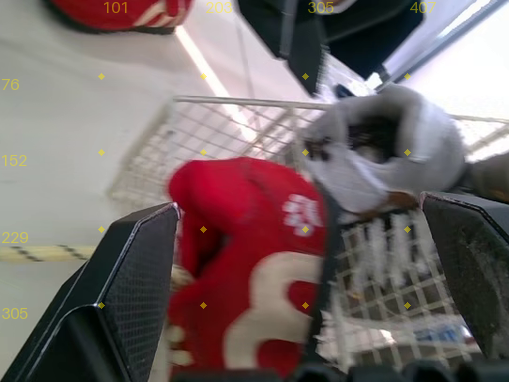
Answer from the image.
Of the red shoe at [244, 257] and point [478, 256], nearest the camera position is point [478, 256].
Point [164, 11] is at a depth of 15.0 inches.
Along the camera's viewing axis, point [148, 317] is 3.1 inches out.
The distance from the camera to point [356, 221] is 8.2 inches.
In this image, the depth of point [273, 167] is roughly 5.5 inches.
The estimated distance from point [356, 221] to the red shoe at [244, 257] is 4.0 inches.
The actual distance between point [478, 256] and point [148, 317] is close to 2.8 inches.
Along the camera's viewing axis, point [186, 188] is 4.9 inches out.
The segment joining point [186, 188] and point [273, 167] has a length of 1.4 inches.
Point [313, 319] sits 5.1 inches from the camera.
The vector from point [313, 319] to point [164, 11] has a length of 14.1 inches.
